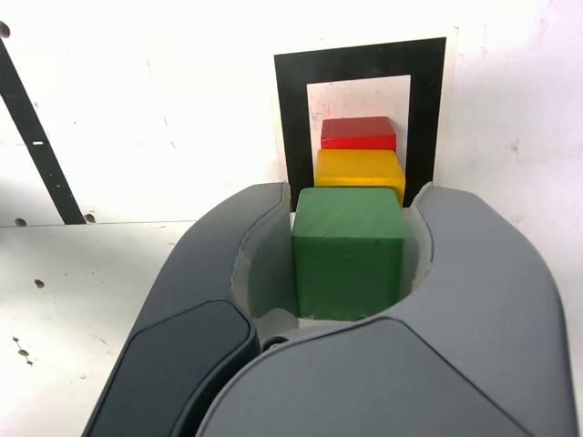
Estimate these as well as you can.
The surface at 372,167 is 6.4 cm above the table.
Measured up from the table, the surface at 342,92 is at 0.0 cm.
